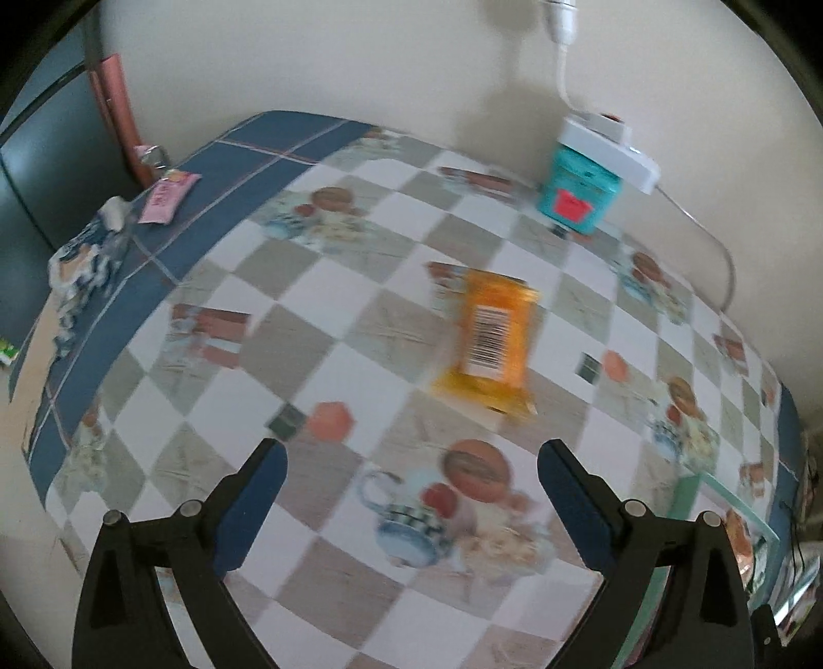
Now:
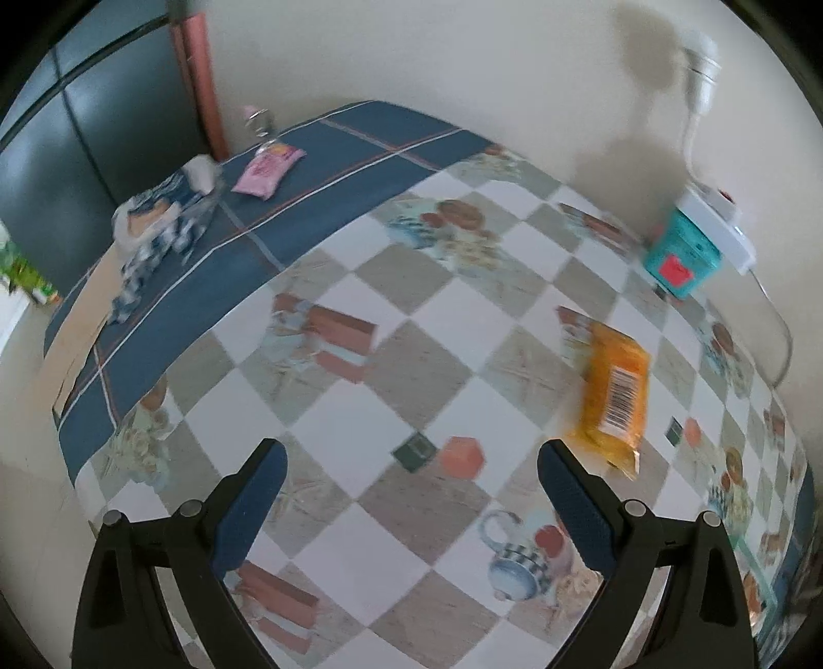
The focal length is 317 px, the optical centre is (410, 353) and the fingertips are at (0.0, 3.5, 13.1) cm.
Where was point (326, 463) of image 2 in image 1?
[215, 444]
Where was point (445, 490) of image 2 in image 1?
[317, 455]
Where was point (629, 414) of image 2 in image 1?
[500, 352]
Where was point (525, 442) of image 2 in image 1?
[395, 399]
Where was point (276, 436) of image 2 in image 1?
[176, 426]
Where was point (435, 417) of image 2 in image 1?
[302, 386]
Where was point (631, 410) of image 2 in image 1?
[503, 347]
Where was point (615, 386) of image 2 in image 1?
[480, 325]
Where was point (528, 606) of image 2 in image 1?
[433, 573]
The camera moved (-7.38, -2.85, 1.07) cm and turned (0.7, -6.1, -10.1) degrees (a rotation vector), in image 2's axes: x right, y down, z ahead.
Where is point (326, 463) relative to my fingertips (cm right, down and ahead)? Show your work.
Match in image 1: (215, 444)
Lens distortion: too large to triangulate
Depth ~ 19.3 cm
Right of the camera ~ -5.5 cm
Down from the camera ~ 7.2 cm
Offset = (right, down, depth) - fingertips = (-5.5, 7.2, 19.3) - (0.0, 3.5, 13.1) = (-5.5, 3.7, 6.2) cm
Is that point where the fingertips would close? no
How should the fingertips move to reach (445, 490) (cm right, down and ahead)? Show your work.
Match in image 1: (317, 455)
Lens distortion: too large to triangulate
Depth ~ 19.0 cm
Right of the camera ~ 2.3 cm
Down from the camera ~ 8.8 cm
Offset = (right, down, depth) - fingertips = (2.3, 8.8, 19.0) - (0.0, 3.5, 13.1) = (2.3, 5.3, 5.9) cm
Is that point where the fingertips would close? no
